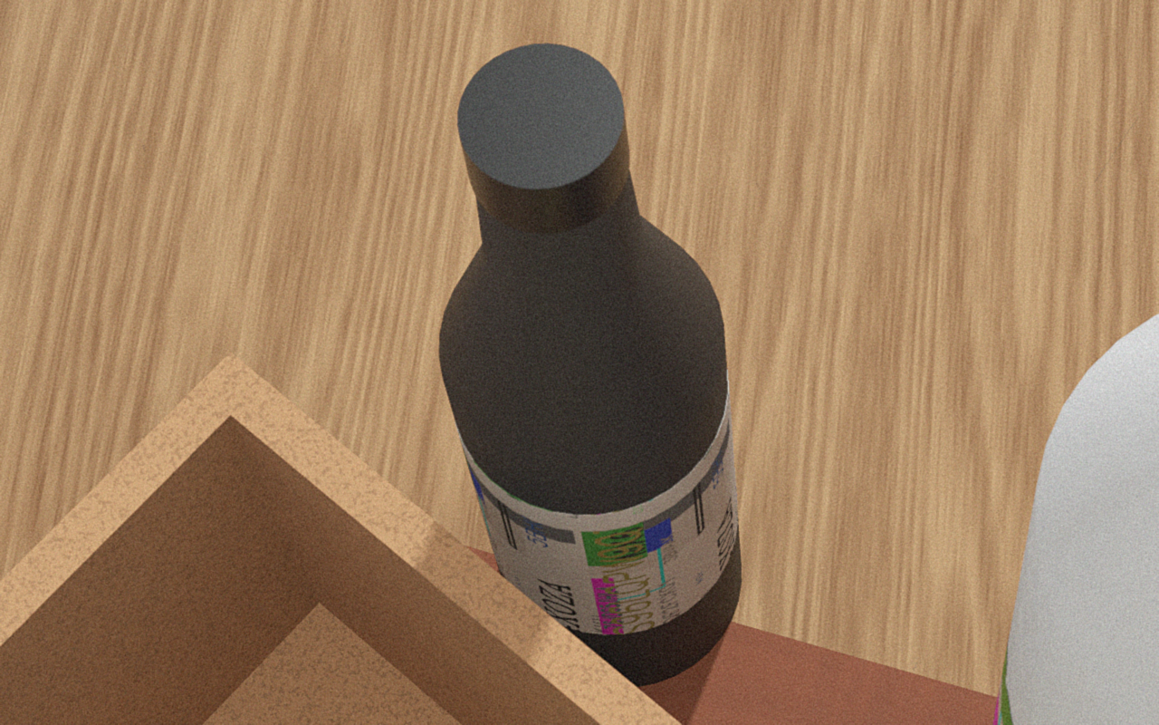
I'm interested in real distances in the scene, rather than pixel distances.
Prompt: What's the distance between point (x=637, y=229) and point (x=42, y=594)? No need to be exact.
Response: 15 centimeters

Prompt: Of point (x=1061, y=514) and the bottle at (x=589, y=375), which is a longer way from the camera?
Response: The bottle at (x=589, y=375)

Prompt: Which is farther out, point (x=1115, y=421) or point (x=637, y=229)?
Response: Point (x=637, y=229)

Prompt: Please report the distance between the lens and point (x=393, y=620). No need to be exact.
Response: 64 centimeters

Prompt: What's the z-distance of point (x=874, y=643) from the camera? No need to be exact.
Response: 69 centimeters

